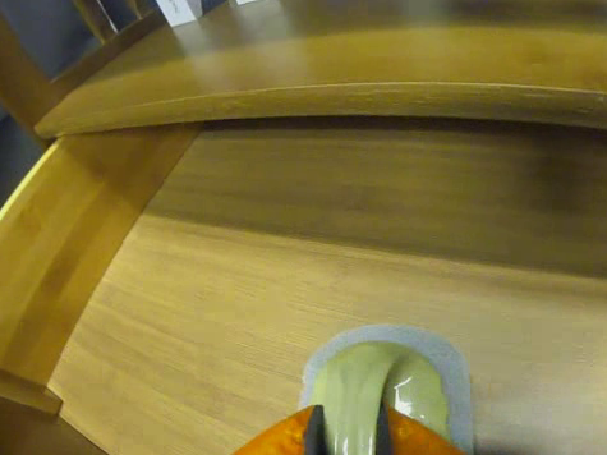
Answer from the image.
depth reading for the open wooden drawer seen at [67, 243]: 0.28 m.
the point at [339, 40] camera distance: 0.17 m.
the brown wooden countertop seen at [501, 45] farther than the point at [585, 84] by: 0.03 m.
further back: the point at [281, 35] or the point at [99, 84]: The point at [99, 84].
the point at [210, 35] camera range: 0.24 m.
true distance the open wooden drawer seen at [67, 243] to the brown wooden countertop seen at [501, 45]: 0.30 m.
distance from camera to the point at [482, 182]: 0.21 m.
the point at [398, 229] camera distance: 0.21 m.
